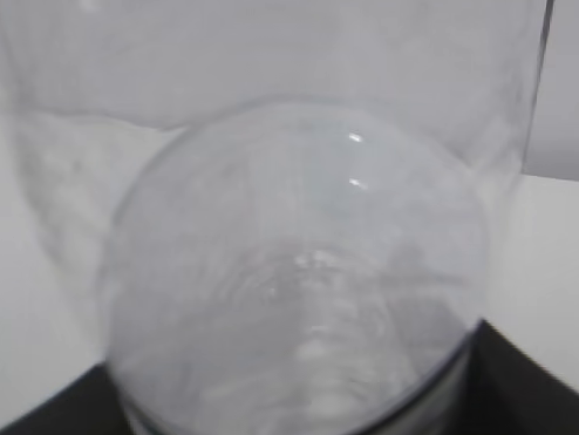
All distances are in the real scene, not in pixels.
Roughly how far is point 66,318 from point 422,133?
237 mm

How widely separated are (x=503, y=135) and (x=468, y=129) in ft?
0.074

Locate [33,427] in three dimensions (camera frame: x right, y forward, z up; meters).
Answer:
(-0.031, 0.073, -0.025)

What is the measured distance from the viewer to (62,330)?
11.76 inches

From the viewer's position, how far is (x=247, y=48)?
37.9 cm

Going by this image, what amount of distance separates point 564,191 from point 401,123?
10.8 centimetres

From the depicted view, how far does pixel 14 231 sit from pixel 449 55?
29.0 cm

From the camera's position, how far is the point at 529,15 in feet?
1.035

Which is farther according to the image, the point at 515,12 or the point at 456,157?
the point at 456,157

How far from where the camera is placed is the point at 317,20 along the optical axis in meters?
0.355

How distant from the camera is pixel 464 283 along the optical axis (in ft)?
0.956

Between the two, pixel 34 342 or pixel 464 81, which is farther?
pixel 464 81

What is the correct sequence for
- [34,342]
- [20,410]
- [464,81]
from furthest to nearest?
[464,81]
[34,342]
[20,410]

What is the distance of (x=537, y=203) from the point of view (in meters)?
0.338

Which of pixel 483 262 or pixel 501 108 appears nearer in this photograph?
pixel 483 262

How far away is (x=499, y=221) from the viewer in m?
0.329

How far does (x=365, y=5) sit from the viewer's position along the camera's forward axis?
0.342 m

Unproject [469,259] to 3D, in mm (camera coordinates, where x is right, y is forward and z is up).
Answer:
(96, 303, -22)

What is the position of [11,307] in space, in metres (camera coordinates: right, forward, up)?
(-0.147, 0.316, -0.047)

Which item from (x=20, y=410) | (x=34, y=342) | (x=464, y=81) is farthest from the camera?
(x=464, y=81)

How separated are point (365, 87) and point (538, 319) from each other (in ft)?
0.587

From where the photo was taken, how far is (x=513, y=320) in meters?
0.272

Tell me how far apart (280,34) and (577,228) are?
21.4 cm
